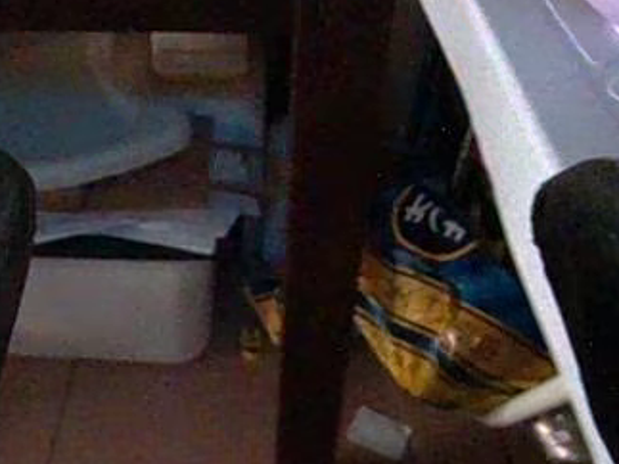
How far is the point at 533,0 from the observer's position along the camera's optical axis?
0.32m

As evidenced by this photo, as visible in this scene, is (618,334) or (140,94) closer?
(618,334)

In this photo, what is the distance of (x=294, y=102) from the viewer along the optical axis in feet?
1.65

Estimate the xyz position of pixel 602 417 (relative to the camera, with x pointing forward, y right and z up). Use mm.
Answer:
(95, 33, -21)

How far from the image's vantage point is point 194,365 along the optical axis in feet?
3.32

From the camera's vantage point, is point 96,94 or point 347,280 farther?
point 96,94

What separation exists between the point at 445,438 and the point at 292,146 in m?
0.56

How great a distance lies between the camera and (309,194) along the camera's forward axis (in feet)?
1.83

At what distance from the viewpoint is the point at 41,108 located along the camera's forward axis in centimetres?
90.5

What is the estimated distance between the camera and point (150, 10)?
0.46m

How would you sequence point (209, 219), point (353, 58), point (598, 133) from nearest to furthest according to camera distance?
point (598, 133), point (353, 58), point (209, 219)

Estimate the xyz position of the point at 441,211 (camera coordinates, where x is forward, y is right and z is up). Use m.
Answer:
(0.928, 0.152, 0.025)

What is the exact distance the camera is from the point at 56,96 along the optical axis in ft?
3.02

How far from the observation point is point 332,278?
62.4 centimetres

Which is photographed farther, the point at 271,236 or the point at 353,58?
the point at 271,236

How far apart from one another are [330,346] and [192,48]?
44.3 centimetres

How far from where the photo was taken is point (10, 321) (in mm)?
92

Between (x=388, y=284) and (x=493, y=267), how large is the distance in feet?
0.39

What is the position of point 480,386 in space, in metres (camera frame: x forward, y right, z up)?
(0.866, 0.177, -0.160)

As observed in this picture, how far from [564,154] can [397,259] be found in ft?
2.24

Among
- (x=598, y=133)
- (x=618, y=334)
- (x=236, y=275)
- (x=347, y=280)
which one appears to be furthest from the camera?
(x=236, y=275)

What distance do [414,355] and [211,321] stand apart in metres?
0.30

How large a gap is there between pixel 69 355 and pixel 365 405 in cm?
37.4
